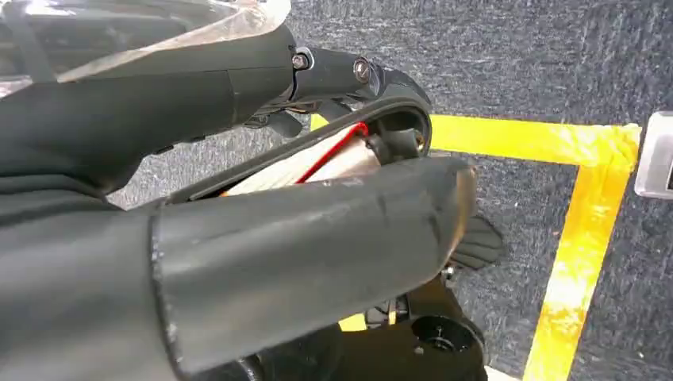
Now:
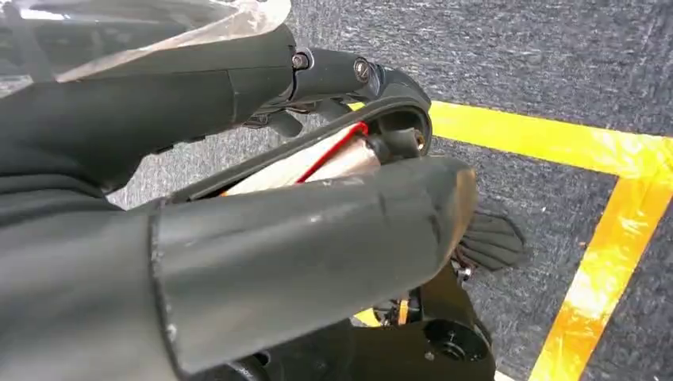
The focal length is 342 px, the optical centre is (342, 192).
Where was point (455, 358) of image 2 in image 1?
[444, 350]
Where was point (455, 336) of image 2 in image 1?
[443, 331]
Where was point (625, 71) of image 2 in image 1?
[570, 70]
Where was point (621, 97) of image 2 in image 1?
[570, 93]
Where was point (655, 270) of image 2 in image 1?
[624, 249]
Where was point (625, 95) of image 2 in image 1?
[574, 91]
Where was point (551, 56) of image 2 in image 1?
[504, 62]
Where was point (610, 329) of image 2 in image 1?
[592, 312]
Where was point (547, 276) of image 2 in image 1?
[528, 269]
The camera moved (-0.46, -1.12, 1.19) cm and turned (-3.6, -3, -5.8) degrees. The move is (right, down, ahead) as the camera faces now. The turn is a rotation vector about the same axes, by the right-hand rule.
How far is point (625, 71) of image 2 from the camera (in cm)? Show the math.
Same point in image 1: (570, 70)
Lens distortion: small
Corrected for the turn = (570, 70) rotated by (3.6, 3, 5.8) degrees = (616, 66)
Parallax in x = 616 - 625 = -9 px, too small to triangulate
Depth by eye: about 49.5 cm
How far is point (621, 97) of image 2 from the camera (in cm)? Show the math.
Same point in image 1: (570, 93)
Lens distortion: small
Corrected for the turn = (570, 93) rotated by (3.6, 3, 5.8) degrees = (612, 91)
Parallax in x = 612 - 621 = -9 px, too small to triangulate
Depth by eye: about 50.1 cm
